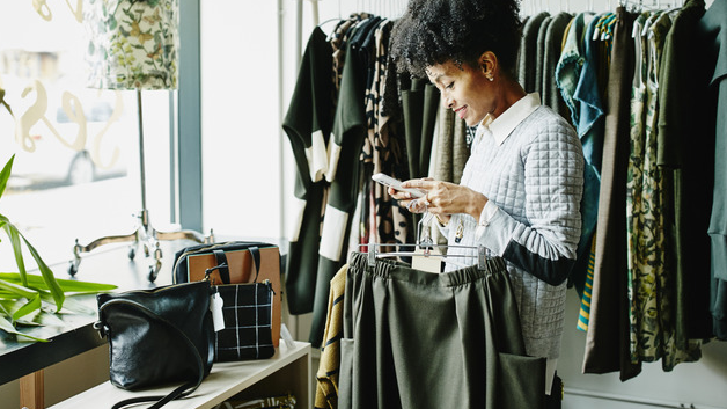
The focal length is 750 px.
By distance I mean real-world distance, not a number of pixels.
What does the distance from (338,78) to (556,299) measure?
1.12m

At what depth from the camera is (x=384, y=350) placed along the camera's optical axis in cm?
146

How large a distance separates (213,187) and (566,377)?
1.46 metres

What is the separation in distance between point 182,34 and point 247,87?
0.32 metres

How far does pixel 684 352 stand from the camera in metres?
2.01

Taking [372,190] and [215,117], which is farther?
[215,117]

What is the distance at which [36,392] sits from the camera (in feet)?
5.91

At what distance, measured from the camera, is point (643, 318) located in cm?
198

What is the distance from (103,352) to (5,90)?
0.78m

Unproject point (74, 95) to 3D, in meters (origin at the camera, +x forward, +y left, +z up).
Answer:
(2.37, 0.91, 0.34)

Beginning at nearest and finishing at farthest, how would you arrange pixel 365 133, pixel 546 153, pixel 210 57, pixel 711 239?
pixel 546 153
pixel 711 239
pixel 365 133
pixel 210 57

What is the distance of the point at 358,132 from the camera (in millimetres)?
2326

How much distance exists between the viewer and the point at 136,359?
1.60 meters

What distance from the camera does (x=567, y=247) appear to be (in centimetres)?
144

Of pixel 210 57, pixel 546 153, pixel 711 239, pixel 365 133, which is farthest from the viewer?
pixel 210 57

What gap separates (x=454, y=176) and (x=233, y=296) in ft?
2.42

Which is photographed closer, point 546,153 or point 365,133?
point 546,153

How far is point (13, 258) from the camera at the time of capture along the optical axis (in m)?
2.19

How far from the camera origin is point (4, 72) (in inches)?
81.5

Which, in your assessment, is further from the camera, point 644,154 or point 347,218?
point 347,218

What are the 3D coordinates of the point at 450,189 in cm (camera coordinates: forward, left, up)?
(154, -18, 3)

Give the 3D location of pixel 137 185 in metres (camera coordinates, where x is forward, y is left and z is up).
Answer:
(2.75, 0.83, 0.07)

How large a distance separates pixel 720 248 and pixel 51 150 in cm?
189
